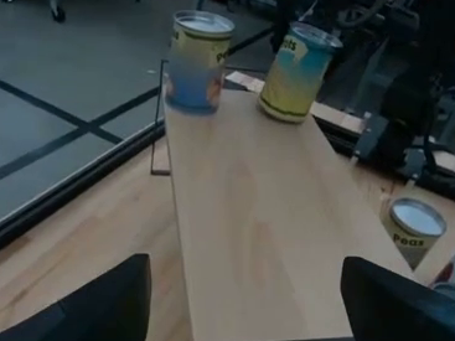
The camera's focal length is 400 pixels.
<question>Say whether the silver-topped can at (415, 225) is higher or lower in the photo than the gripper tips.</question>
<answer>higher</answer>
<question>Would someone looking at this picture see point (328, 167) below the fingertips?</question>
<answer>no</answer>
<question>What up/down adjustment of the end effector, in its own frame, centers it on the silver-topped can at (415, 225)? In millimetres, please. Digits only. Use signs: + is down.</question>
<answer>125</answer>
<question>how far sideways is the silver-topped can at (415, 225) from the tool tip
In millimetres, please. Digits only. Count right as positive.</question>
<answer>223</answer>
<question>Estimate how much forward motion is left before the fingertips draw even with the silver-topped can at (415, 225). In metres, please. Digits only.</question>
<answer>0.34</answer>
